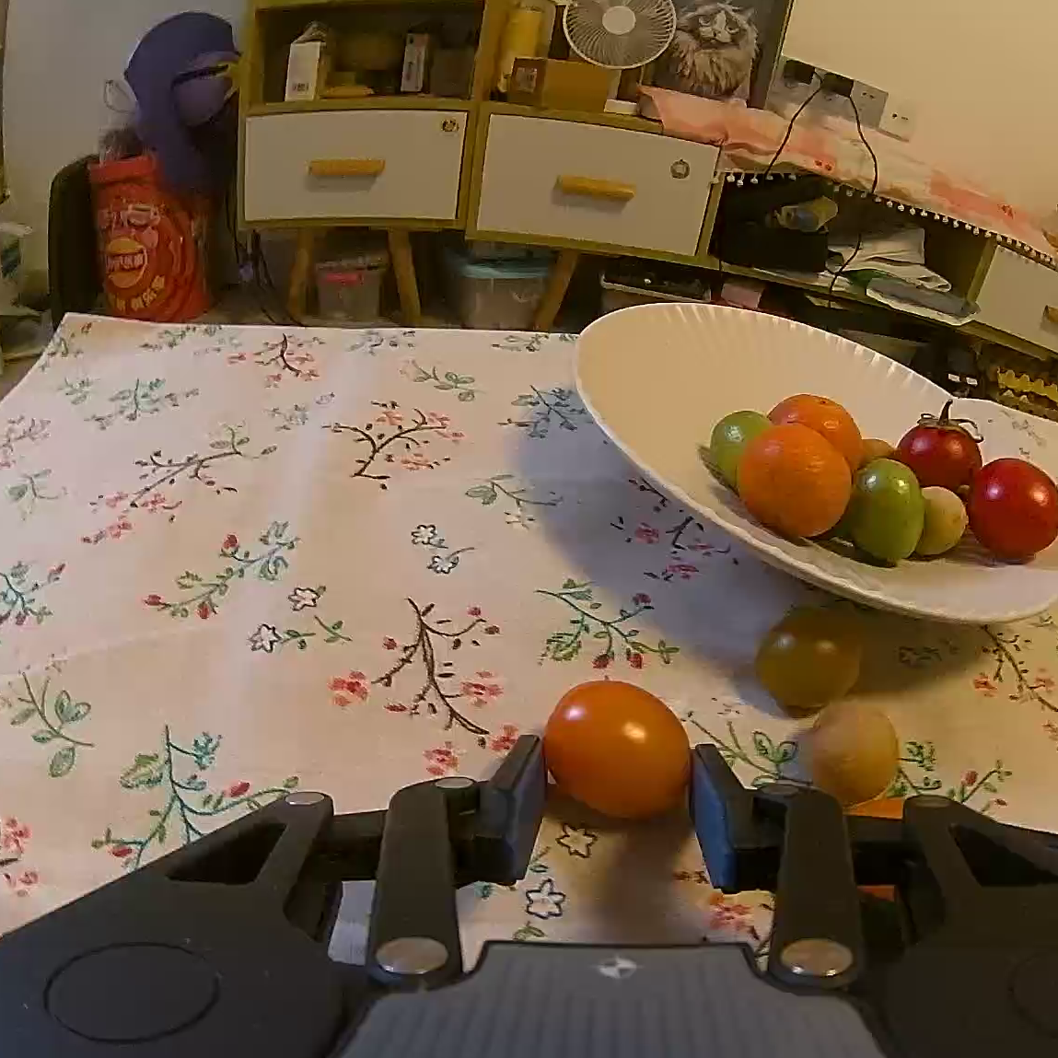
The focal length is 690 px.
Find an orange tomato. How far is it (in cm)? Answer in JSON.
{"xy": [619, 749], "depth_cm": 13.9}
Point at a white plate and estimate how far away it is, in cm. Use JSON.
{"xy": [683, 375], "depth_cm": 28.0}
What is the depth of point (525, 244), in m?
1.011
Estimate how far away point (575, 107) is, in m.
0.843
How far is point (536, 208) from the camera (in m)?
0.933
